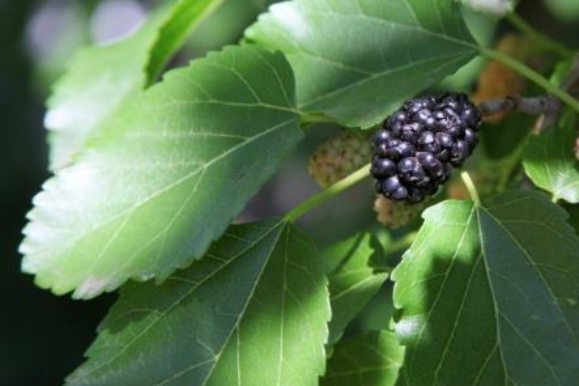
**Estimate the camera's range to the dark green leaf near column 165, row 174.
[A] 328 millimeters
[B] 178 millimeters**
A

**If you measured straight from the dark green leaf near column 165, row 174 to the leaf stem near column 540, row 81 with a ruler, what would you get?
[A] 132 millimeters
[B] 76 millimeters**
B

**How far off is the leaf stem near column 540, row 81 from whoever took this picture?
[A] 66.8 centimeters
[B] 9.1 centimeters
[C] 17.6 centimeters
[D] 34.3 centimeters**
D

